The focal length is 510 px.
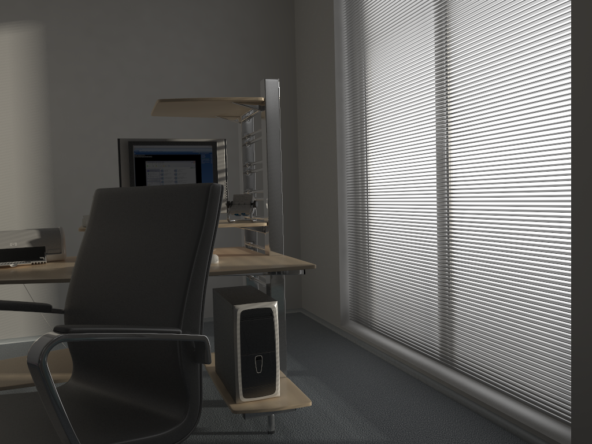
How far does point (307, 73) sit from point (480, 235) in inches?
91.5

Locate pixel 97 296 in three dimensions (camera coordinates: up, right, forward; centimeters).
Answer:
(-20, -53, 136)

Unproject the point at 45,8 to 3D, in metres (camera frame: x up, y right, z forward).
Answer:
(1.55, -1.83, 3.74)

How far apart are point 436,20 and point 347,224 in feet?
5.03

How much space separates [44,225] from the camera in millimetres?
3791

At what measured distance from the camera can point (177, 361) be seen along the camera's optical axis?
1.17 meters

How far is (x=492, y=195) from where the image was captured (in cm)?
233

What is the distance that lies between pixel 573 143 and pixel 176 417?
160 cm

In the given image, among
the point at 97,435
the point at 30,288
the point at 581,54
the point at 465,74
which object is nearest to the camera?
the point at 97,435

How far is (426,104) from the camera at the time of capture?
9.73 feet

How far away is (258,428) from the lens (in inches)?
88.2

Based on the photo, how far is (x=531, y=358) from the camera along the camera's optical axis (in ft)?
7.04

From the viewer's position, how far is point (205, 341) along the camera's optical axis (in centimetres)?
116

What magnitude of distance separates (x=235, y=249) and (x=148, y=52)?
82.0 inches

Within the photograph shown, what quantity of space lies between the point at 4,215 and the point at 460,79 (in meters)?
3.21

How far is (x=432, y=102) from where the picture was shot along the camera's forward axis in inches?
115

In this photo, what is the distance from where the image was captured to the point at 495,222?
91.3 inches

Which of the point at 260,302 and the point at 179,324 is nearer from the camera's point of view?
the point at 179,324

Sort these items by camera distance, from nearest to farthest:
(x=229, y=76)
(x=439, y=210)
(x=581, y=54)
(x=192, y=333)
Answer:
(x=192, y=333) → (x=581, y=54) → (x=439, y=210) → (x=229, y=76)

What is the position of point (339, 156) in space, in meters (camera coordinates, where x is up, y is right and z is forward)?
(0.47, 0.32, 3.71)

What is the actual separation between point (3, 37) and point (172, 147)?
2104 millimetres

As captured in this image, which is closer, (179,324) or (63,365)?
(179,324)

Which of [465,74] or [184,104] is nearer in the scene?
[184,104]
